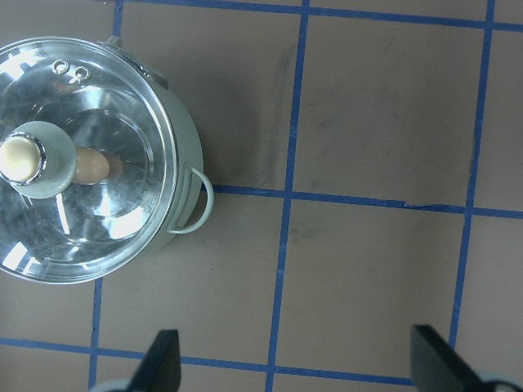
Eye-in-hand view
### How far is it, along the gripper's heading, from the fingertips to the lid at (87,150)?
272 mm

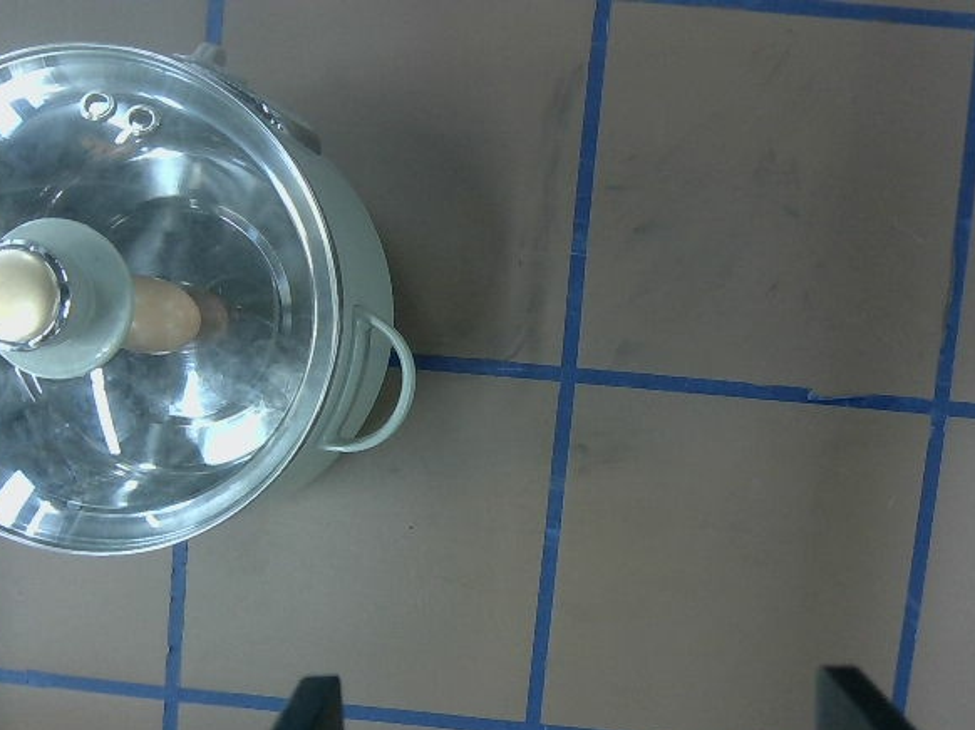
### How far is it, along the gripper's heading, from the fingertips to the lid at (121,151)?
272 mm

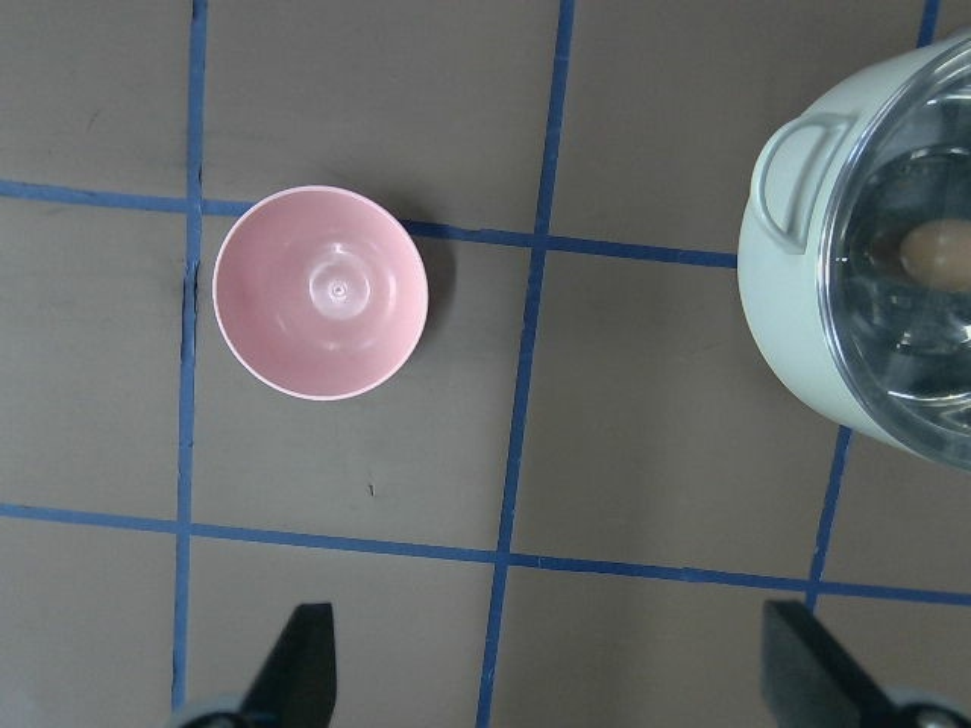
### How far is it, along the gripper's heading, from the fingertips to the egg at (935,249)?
276 mm

